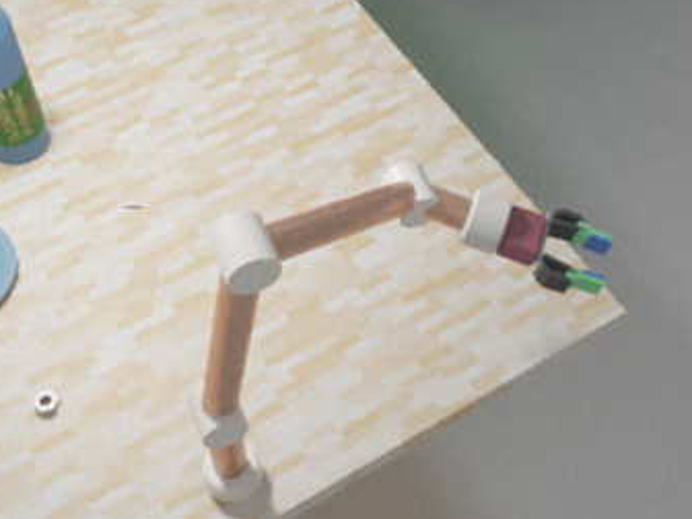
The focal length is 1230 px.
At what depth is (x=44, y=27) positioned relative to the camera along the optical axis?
6.311 feet

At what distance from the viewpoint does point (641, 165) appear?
250.9 centimetres

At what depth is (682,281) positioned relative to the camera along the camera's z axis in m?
2.348

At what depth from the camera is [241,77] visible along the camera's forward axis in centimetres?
185.6

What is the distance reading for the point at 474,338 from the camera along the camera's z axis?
1.589m

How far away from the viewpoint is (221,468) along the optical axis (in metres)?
1.431

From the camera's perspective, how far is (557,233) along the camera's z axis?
4.694 ft

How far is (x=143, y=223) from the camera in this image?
1.709m
